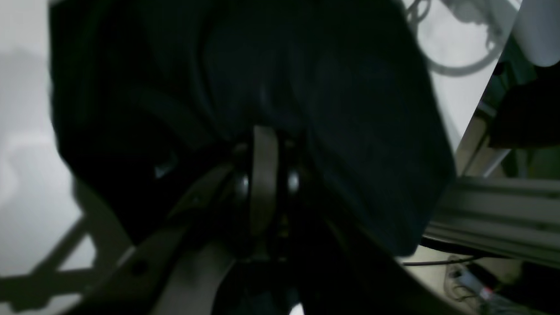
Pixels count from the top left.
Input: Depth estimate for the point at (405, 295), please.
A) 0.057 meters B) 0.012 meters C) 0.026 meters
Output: A) 0.057 meters
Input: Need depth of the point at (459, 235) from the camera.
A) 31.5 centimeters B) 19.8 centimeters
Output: A) 31.5 centimeters
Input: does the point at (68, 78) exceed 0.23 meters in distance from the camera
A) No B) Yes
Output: A) No
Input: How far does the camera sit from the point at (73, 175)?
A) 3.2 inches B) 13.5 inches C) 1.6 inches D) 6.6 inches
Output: D) 6.6 inches
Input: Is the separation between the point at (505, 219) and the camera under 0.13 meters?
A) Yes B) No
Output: B) No
